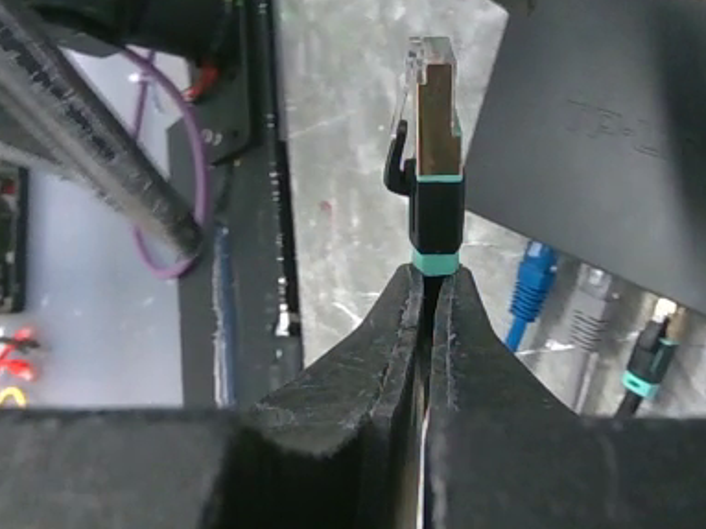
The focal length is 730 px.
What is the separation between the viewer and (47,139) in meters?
0.12

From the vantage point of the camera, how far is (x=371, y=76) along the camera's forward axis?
1.269 ft

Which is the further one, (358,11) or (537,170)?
(358,11)

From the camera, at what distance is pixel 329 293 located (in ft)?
1.34

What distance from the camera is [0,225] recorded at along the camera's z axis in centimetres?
80.0

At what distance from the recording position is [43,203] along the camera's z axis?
74.8cm

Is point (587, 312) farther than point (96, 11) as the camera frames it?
No

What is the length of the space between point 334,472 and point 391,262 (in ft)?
1.07

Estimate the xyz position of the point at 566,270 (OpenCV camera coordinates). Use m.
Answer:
(0.087, 0.002, 0.288)

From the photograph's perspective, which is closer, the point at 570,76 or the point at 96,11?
the point at 570,76

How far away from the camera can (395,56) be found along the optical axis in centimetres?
37.3

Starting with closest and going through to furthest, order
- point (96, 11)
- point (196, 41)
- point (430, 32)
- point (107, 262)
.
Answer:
point (430, 32), point (96, 11), point (196, 41), point (107, 262)

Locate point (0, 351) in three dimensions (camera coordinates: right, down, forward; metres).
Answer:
(-0.351, 0.084, 0.798)

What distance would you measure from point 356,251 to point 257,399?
12.1 centimetres

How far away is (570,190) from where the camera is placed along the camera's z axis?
0.26m

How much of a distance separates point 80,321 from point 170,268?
0.556ft

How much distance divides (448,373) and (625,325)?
20.1 cm

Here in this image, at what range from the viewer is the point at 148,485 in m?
0.04

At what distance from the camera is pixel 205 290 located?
500 mm

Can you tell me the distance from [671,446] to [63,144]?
0.10 meters

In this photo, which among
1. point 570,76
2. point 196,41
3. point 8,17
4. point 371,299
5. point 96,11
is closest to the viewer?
point 8,17

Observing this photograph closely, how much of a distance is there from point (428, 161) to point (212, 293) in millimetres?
385

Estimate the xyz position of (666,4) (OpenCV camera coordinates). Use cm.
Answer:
(10.7, -8.9, 22.9)
